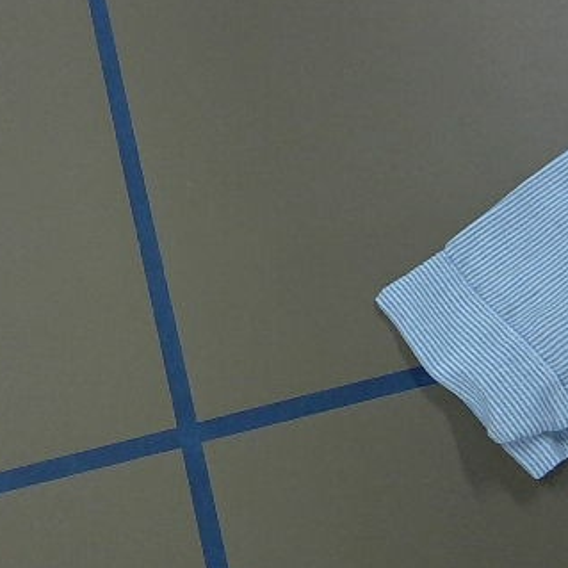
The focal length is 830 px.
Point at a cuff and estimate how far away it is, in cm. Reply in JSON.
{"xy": [469, 349], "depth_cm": 39.4}
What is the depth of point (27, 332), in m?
0.421
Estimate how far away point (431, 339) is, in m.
0.400
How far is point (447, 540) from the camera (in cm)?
37.6
